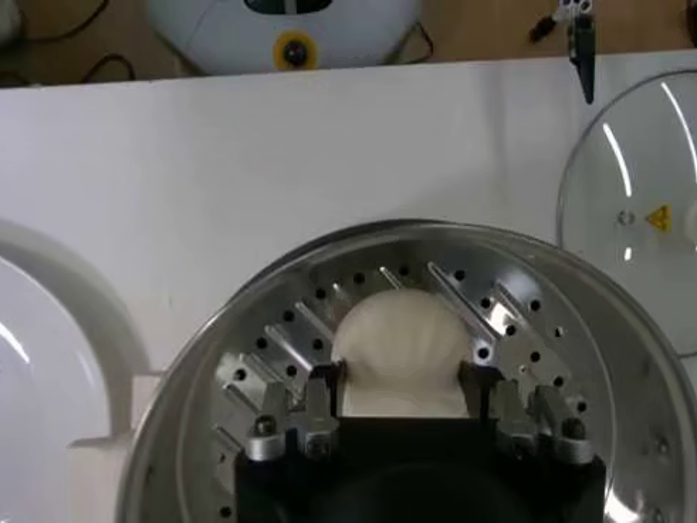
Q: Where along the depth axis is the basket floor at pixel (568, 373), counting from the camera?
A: Relative to the camera, the basket floor at pixel (568, 373) sits at a depth of 29.5 centimeters.
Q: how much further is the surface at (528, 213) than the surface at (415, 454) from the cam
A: The front-to-back separation from the surface at (415, 454) back to the surface at (528, 213) is 29.2 centimeters.
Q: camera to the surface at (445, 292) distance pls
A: From the look of it, the surface at (445, 292) is 28.6 centimeters from the camera.
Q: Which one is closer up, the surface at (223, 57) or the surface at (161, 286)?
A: Between the surface at (223, 57) and the surface at (161, 286), the lens is nearest to the surface at (161, 286).
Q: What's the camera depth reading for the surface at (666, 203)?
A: In this image, the depth of the surface at (666, 203) is roughly 45.1 centimeters.
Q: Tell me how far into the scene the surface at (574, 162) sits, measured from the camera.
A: The photo places the surface at (574, 162) at a depth of 43.9 centimeters.
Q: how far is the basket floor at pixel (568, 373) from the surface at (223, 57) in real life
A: The distance separating the surface at (223, 57) and the basket floor at pixel (568, 373) is roughly 84.7 centimeters.
